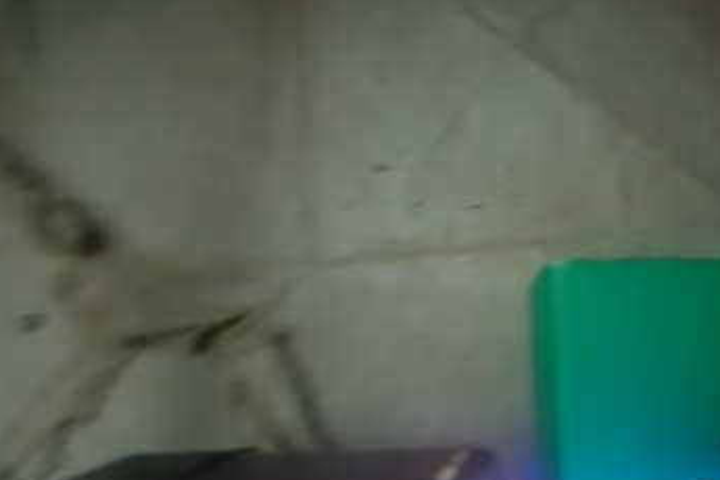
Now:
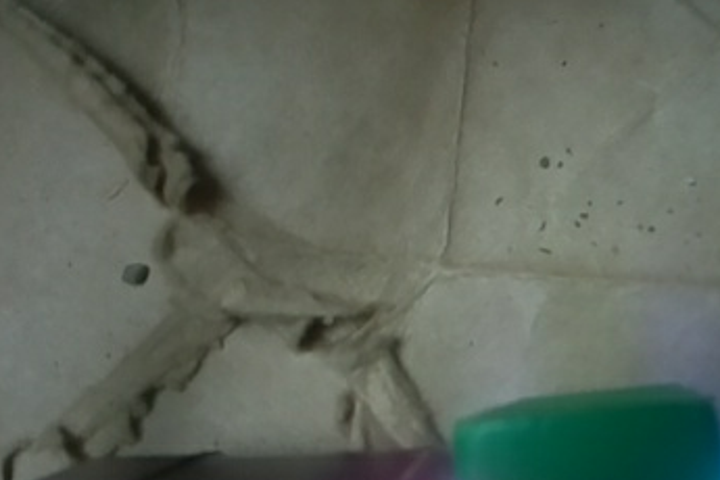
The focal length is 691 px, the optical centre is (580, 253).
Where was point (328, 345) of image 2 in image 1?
[217, 346]
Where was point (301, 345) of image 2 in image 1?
[196, 351]
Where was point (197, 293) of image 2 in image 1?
[98, 326]
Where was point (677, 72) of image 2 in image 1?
[478, 78]
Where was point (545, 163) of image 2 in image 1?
[381, 169]
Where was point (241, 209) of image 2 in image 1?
[124, 248]
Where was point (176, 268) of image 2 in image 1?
[74, 308]
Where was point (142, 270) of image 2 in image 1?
[46, 313]
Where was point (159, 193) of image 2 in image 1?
[49, 246]
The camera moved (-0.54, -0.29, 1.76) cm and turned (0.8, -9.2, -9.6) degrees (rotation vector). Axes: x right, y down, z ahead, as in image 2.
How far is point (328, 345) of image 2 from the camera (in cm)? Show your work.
Same point in image 1: (217, 346)
Lens distortion: too large to triangulate
Depth by eye ≈ 6.7 cm
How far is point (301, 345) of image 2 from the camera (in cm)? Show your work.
Same point in image 1: (196, 351)
Lens distortion: too large to triangulate
Depth by eye ≈ 6.7 cm
